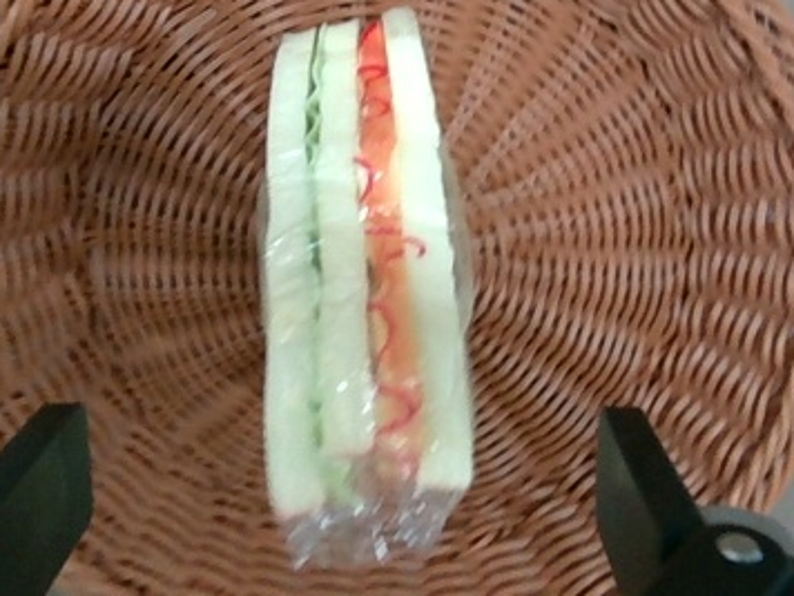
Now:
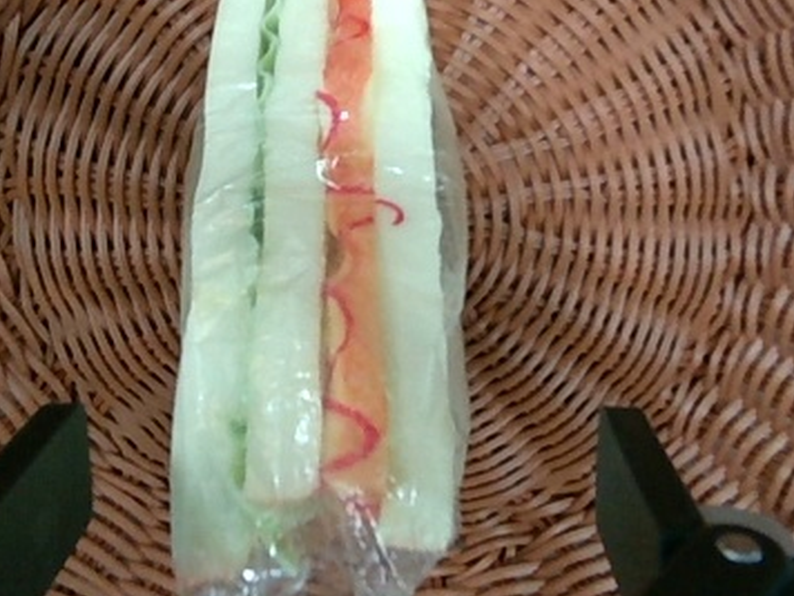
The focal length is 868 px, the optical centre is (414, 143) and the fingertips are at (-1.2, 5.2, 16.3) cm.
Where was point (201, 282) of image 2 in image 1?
[279, 302]
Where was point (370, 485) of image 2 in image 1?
[412, 442]
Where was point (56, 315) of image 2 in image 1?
[127, 343]
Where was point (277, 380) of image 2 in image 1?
[343, 369]
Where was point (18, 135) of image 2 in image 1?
[98, 194]
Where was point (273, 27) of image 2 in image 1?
[315, 108]
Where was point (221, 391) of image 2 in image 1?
[301, 380]
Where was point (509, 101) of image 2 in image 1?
[496, 158]
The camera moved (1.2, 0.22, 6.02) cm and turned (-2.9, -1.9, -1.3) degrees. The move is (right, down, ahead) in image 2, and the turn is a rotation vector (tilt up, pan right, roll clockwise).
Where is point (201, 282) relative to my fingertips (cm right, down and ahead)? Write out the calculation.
Match in image 1: (279, 302)
Lens distortion: small
With the camera's turn undone = (279, 302) rotated by (2.9, 1.9, 1.3) degrees = (306, 254)
Disparity in x = 306 - 201 = 105 px
Pixels from centre = 306 - 414 = -108 px
Depth = (focal length * move right - pixels from centre * move ahead) / disparity = (868 * 1.2 - (-108) * 6.02) / 105 = (1041.6 - (-650.16)) / 105 = 1691.76 / 105 = 16.1 cm
Right of the camera = (x - centre x) * depth / focal length = (201 - 414) * 16.1 / 868 = -4.0 cm
Down from the camera = (y - centre y) * depth / focal length = (282 - 143) * 16.1 / 868 = 2.6 cm
From the fingertips = (right, down, depth) - fingertips = (-4.0, 2.6, 16.1) - (-1.2, 5.2, 16.3) = (-2.8, -2.6, -0.2) cm
If I closed now, would that point be between the fingertips? no
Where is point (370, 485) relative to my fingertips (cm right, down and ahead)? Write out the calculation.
Match in image 1: (412, 442)
Lens distortion: small
With the camera's turn undone = (412, 442) rotated by (2.9, 1.9, 1.3) degrees = (434, 394)
Disparity in y = 394 - 485 = -91 px
Pixels from centre = 394 - 143 = 251 px
Depth = (focal length * move down - pixels from centre * move ahead) / disparity = (868 * 0.22 - 251 * 6.02) / (-91) = (190.96 - 1511.02) / (-91) = -1320.06 / (-91) = 14.5 cm
Right of the camera = (x - centre x) * depth / focal length = (370 - 414) * 14.5 / 868 = -0.7 cm
Down from the camera = (y - centre y) * depth / focal length = (485 - 143) * 14.5 / 868 = 5.7 cm
From the fingertips = (right, down, depth) - fingertips = (-0.7, 5.7, 14.5) - (-1.2, 5.2, 16.3) = (0.5, 0.5, -1.8) cm
If I closed now, would that point be between the fingertips? yes
